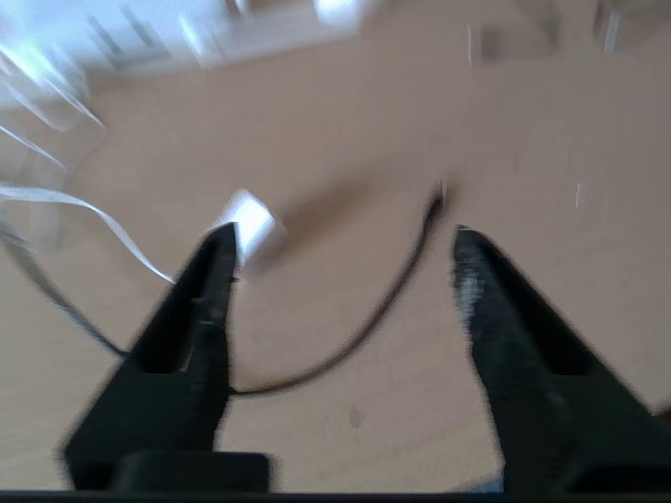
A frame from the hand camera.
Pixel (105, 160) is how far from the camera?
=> 0.389 m
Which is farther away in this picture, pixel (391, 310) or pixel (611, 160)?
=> Pixel (611, 160)
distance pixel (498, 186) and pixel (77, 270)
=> 0.364 m
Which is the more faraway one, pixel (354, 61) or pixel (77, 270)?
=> Pixel (354, 61)
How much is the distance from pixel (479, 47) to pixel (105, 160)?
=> 0.376 m
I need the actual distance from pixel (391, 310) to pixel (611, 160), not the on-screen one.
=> 0.257 m
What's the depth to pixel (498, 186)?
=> 0.410 m
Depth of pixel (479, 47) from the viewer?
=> 0.463 m
